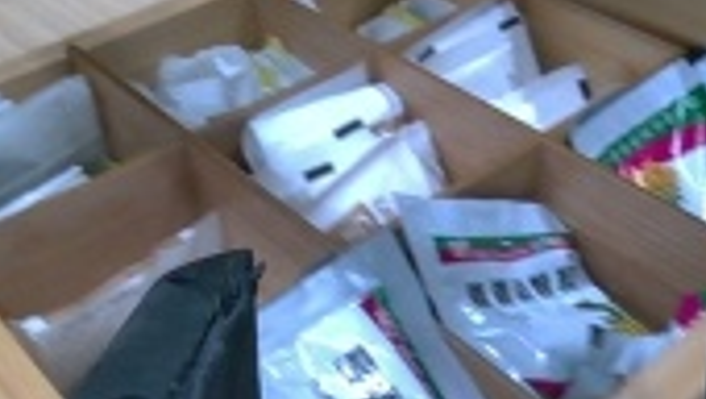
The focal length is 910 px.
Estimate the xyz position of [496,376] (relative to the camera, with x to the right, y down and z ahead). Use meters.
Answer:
(0.030, 0.036, 0.182)

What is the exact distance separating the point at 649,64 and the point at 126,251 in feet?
0.567

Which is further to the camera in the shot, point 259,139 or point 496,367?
point 259,139

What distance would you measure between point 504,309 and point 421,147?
0.079 metres

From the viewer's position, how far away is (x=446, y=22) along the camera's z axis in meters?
0.301

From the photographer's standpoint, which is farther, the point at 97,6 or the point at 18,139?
the point at 97,6

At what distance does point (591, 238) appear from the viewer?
0.243 metres

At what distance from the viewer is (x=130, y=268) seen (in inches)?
9.59

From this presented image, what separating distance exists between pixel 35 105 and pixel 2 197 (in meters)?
0.029

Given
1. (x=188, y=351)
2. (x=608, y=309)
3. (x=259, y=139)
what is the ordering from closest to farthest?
(x=188, y=351) < (x=608, y=309) < (x=259, y=139)

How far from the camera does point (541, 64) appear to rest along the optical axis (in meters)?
0.327

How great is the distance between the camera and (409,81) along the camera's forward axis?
0.924ft

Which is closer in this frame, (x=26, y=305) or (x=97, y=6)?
(x=26, y=305)

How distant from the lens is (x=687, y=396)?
0.175 m

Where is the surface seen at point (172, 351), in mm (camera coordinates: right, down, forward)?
(-15, 13, 77)

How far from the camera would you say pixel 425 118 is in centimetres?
28.1

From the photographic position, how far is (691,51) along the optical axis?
0.272 metres

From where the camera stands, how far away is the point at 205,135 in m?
0.259

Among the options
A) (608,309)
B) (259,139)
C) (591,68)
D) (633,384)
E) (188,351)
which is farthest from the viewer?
(591,68)

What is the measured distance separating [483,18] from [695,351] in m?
0.158

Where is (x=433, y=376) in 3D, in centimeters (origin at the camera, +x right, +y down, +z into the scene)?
(1.8, 3.8, 19.2)

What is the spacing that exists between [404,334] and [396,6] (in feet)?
0.672

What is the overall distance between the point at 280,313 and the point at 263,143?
0.267ft
